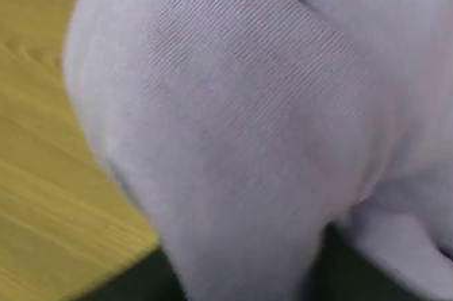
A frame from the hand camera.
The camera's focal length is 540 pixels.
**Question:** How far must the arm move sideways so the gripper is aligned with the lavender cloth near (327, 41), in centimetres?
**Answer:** right: 1.3cm

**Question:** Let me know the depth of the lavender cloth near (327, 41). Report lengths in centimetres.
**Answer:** approximately 8.7cm

